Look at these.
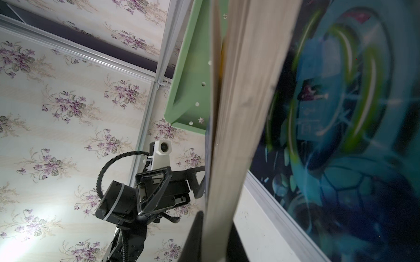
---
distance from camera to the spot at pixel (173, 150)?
about 80.4 centimetres
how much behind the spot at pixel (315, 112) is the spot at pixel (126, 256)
about 25.6 centimetres
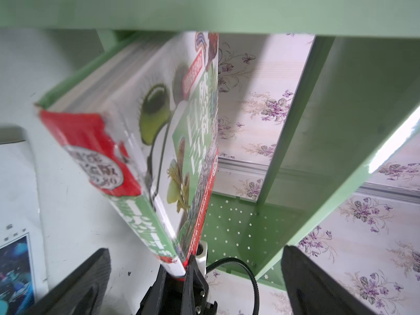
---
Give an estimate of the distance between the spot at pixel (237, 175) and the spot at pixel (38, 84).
about 69.2 centimetres
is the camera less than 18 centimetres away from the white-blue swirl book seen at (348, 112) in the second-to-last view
yes
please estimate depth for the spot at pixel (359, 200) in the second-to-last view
about 7.2 centimetres
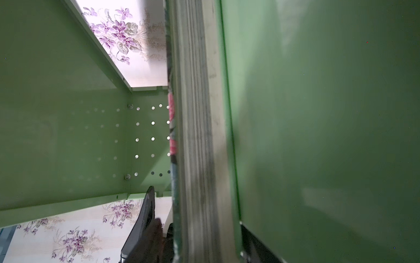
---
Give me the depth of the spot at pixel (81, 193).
about 20.4 centimetres
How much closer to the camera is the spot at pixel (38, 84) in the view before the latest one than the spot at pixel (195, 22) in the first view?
4.3 centimetres
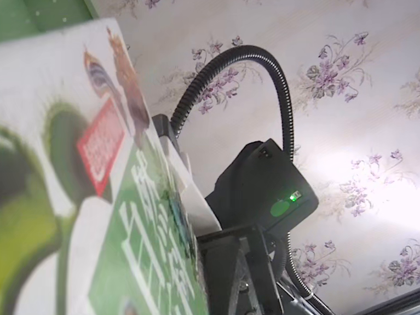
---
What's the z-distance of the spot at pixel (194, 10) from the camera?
about 74.6 centimetres
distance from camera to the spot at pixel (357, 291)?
about 91.4 centimetres
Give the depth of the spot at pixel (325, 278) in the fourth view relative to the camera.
about 89.7 centimetres
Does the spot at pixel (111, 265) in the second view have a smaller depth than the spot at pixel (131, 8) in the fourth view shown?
yes
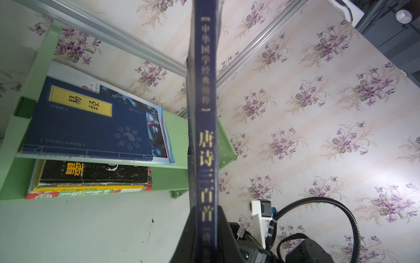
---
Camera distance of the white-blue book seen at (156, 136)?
about 39.1 centimetres
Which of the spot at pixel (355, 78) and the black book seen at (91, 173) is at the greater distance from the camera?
the spot at pixel (355, 78)
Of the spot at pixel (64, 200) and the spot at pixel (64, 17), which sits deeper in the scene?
the spot at pixel (64, 200)
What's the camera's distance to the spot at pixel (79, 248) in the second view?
about 23.5 centimetres
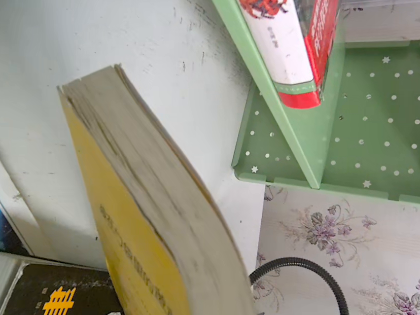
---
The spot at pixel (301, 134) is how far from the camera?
about 31.7 centimetres
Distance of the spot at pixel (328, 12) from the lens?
about 23.8 centimetres
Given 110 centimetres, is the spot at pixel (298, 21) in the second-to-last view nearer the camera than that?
yes
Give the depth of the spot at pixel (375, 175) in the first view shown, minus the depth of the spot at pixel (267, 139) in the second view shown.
-53.0 centimetres
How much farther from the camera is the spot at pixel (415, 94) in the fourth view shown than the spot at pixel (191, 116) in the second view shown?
71.0 centimetres
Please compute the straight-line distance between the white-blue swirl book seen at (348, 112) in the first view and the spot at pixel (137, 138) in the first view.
about 77.3 centimetres
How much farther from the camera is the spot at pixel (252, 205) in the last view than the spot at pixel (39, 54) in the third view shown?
41.3 centimetres
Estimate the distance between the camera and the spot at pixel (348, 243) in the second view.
about 66.6 centimetres
